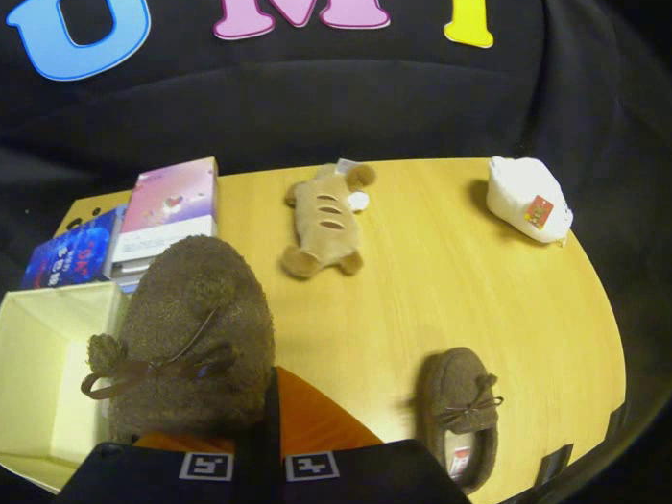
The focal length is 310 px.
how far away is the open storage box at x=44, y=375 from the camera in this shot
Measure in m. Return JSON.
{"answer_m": 0.263}
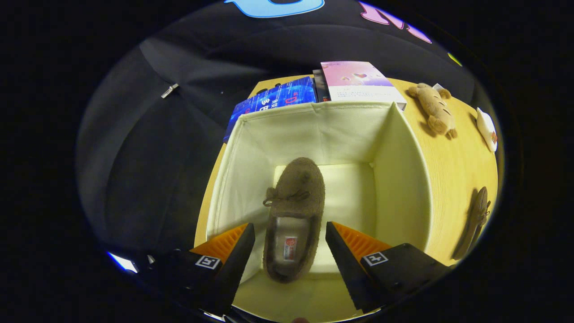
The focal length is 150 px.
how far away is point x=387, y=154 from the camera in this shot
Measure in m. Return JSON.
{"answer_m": 0.174}
